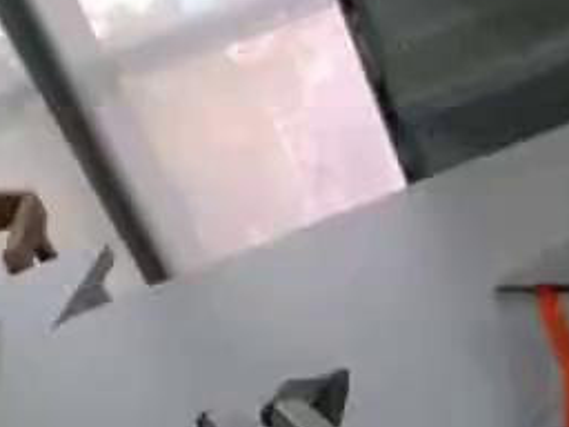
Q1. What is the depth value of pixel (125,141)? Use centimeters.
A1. Close to 188 cm.

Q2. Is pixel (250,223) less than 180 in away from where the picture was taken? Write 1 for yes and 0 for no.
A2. 1

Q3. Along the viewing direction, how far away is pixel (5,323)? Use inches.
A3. Around 31 in.

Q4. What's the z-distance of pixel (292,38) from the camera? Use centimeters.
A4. 173 cm, roughly.

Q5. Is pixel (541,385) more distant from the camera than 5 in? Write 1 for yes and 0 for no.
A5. 1

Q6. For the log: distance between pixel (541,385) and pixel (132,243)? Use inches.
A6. 67 in

